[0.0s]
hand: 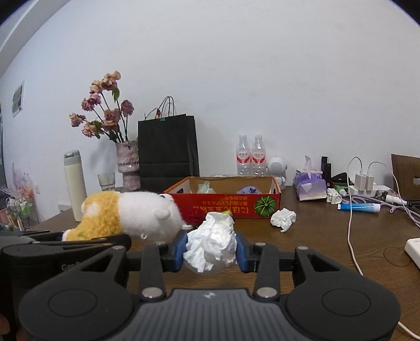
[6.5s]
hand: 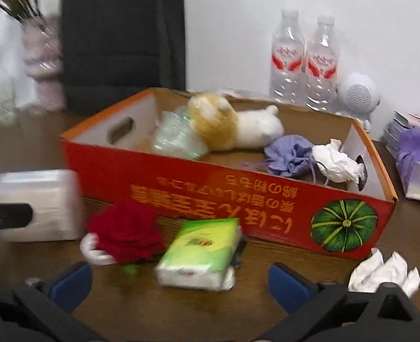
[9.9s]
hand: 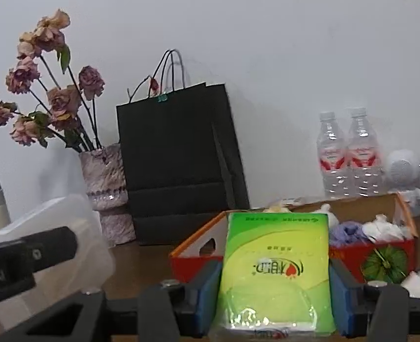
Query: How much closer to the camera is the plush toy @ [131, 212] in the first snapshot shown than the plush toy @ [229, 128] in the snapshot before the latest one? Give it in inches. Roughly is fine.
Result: 7 inches
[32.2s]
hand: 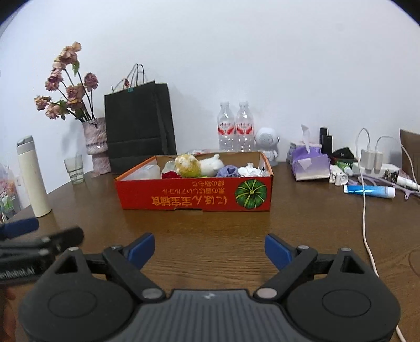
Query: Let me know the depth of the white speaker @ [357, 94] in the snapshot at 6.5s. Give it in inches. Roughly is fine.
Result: 17 inches
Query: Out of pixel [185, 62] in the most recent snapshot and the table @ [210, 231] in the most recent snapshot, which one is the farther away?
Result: pixel [185, 62] in the most recent snapshot
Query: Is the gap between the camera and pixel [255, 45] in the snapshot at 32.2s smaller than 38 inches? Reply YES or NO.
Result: YES
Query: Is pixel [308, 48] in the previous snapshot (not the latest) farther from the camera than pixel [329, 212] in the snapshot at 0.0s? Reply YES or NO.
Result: YES
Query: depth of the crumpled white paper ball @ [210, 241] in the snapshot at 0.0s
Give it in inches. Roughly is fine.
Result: 5 inches
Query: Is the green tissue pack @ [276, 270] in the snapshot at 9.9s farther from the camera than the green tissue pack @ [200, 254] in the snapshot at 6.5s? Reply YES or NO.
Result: NO
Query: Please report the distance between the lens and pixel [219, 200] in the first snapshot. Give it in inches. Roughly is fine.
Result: 20 inches
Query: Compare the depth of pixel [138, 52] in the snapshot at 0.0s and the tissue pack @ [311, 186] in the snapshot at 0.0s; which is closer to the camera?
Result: the tissue pack @ [311, 186] in the snapshot at 0.0s
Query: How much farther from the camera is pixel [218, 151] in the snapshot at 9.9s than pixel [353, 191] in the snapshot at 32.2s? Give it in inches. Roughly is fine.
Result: 13 inches
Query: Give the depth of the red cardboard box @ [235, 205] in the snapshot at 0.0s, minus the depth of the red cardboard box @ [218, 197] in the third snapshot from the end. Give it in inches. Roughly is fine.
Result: 11 inches
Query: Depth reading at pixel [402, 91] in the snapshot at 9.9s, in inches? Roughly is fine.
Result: 26 inches
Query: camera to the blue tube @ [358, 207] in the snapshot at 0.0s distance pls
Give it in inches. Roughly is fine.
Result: 19 inches
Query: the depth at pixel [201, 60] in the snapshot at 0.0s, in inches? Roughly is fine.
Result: 30 inches
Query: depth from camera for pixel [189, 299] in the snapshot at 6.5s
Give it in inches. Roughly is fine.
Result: 8 inches
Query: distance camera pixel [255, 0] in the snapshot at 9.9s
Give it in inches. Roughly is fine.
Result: 30 inches
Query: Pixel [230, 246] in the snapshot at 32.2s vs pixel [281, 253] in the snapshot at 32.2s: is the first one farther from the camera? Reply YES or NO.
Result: YES
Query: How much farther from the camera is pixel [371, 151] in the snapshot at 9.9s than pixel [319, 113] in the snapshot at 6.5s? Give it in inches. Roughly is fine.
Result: 11 inches
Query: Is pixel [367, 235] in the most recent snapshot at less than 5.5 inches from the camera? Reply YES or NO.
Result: NO
